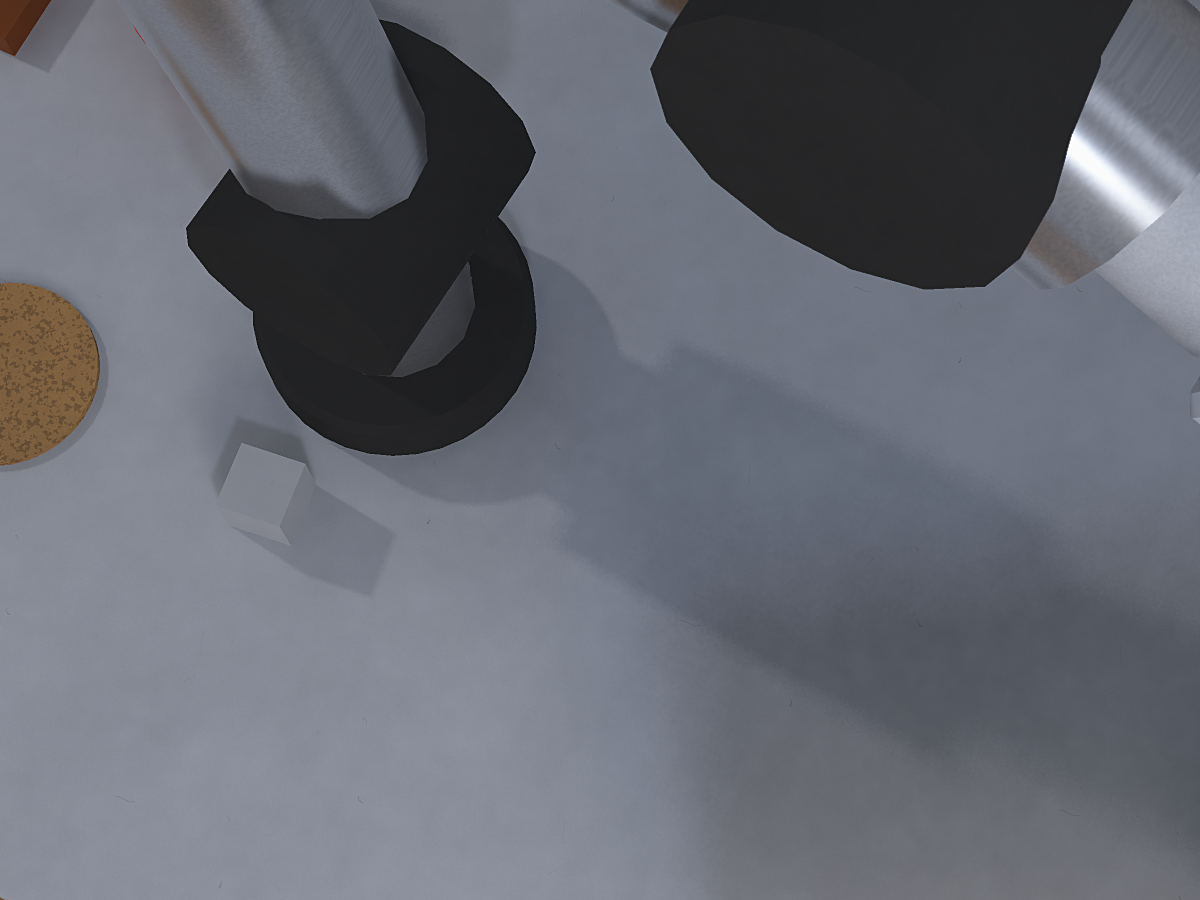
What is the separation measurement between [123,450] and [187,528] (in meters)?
0.05

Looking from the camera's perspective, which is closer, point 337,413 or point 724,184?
point 724,184

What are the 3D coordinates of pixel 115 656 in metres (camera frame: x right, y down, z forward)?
(-0.222, 0.095, 0.864)

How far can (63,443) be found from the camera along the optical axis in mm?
898

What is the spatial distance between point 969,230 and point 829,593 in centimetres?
43.9

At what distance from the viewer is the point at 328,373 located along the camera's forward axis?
870mm

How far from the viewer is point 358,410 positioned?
34.03 inches

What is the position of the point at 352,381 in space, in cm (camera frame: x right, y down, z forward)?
(-11.4, -3.2, 86.9)

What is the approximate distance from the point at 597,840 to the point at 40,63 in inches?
19.13

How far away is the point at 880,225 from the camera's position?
46.9cm

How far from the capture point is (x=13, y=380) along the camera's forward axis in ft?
2.97

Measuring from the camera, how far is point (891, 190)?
0.45 metres

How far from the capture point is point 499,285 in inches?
34.80

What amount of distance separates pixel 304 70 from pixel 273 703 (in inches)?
12.70

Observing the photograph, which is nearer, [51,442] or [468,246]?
[468,246]

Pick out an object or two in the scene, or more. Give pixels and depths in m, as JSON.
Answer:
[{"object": "cube", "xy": [266, 494], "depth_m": 0.855}]

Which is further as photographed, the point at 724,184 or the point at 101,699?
the point at 101,699

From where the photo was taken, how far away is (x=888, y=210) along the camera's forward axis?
0.46m
